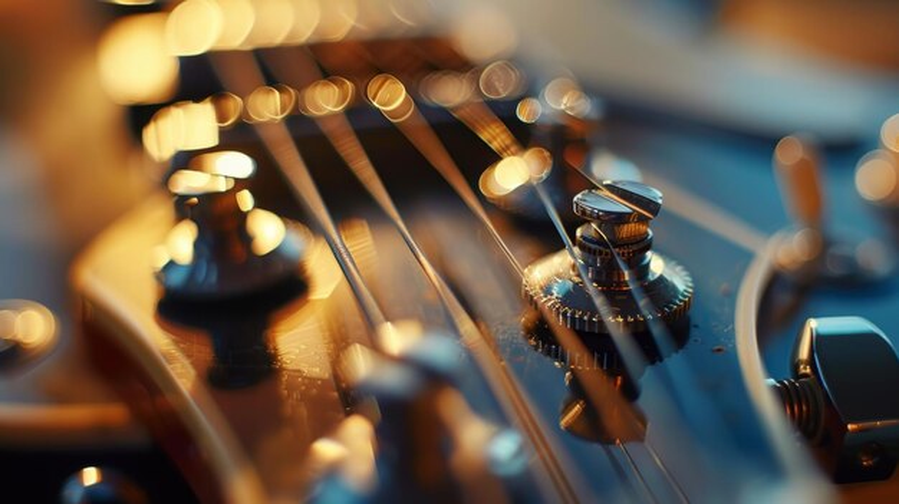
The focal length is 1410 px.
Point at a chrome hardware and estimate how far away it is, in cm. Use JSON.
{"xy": [603, 267], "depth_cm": 13.1}
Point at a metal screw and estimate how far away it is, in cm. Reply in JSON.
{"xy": [619, 210], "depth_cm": 12.9}
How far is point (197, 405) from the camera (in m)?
0.127
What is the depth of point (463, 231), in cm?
15.7
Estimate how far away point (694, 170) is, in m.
0.178
